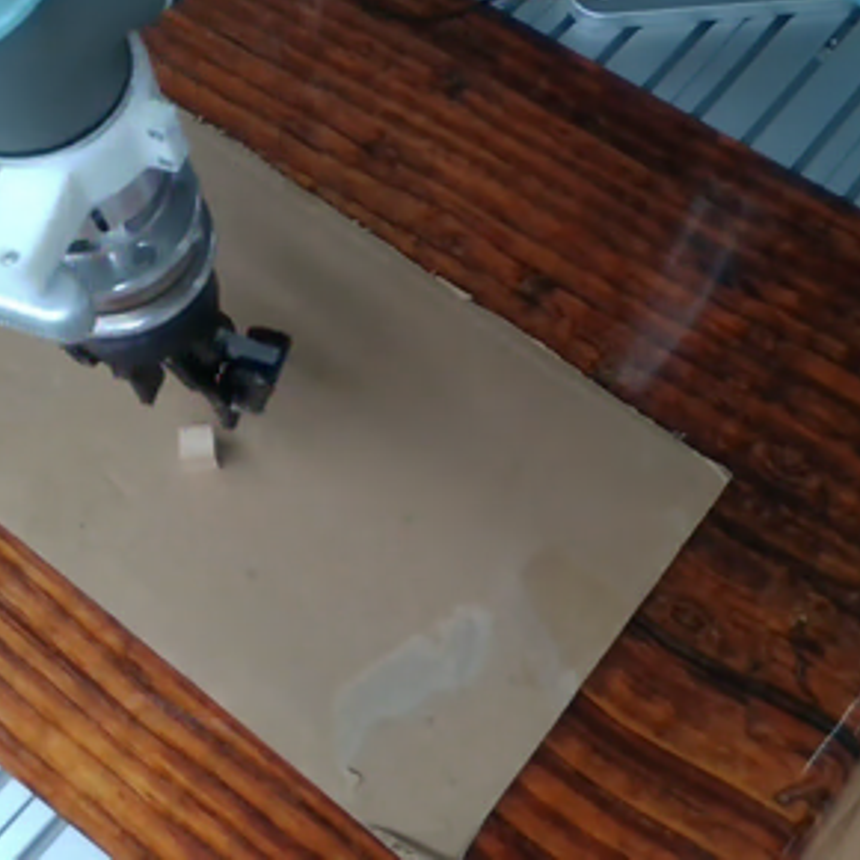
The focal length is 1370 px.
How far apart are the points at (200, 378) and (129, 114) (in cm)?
21.0
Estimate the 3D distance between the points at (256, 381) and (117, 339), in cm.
7.8
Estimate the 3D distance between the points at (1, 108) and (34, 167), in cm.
3.6
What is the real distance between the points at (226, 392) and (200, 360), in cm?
4.2
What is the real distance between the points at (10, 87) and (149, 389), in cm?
33.3
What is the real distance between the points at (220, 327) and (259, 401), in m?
0.05
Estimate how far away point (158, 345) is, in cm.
62.6
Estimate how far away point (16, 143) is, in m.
0.48
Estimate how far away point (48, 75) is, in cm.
45.4
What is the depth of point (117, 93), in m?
0.49
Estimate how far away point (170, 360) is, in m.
0.67
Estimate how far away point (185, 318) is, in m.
0.62
